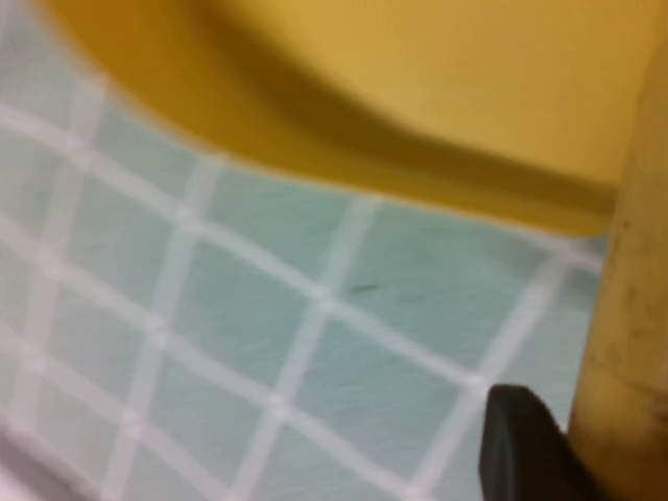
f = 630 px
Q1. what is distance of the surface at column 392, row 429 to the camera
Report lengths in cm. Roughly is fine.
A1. about 18 cm

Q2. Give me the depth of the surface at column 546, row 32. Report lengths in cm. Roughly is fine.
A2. about 13 cm

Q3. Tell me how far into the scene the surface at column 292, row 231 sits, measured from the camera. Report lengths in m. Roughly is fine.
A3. about 0.17 m

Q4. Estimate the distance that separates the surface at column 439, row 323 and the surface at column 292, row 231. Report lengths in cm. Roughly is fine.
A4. about 5 cm

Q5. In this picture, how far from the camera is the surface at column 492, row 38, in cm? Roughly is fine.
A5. about 13 cm

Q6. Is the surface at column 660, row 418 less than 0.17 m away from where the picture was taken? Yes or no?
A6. yes

